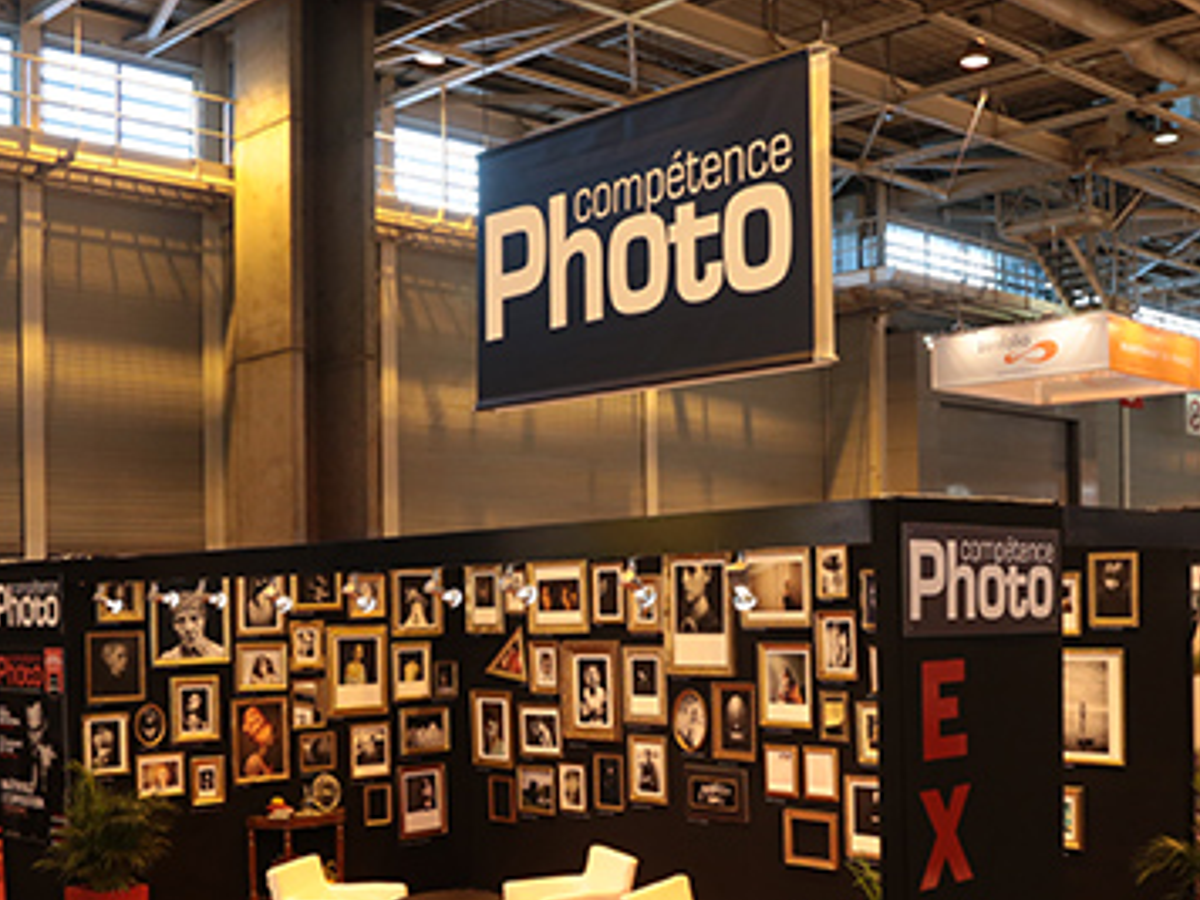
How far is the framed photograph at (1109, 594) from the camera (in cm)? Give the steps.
Endpoints: (1113, 551), (1113, 629)
Real span ≈ 37.7 cm
Span in pixels = 629 - 551 = 78 px
Focal length ≈ 1490 px
Distance = focal length × real span / span in pixels = 1490 × 37.7 / 78 = 720.2 cm
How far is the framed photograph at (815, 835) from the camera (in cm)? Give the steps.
Endpoints: (811, 807), (811, 869)
Real span ≈ 32.2 cm
Span in pixels = 869 - 807 = 62 px
Distance = focal length × real span / span in pixels = 1490 × 32.2 / 62 = 773.8 cm
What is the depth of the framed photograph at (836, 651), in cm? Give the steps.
Endpoints: (835, 611), (837, 682)
Real span ≈ 36.1 cm
Span in pixels = √((837 - 835)² + (682 - 611)²) = 71 px
Distance = focal length × real span / span in pixels = 1490 × 36.1 / 71 = 757.6 cm
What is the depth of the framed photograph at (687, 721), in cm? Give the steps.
Endpoints: (691, 686), (688, 754)
Real span ≈ 38.0 cm
Span in pixels = √((691 - 688)² + (754 - 686)²) = 68 px
Distance = focal length × real span / span in pixels = 1490 × 38.0 / 68 = 832.6 cm
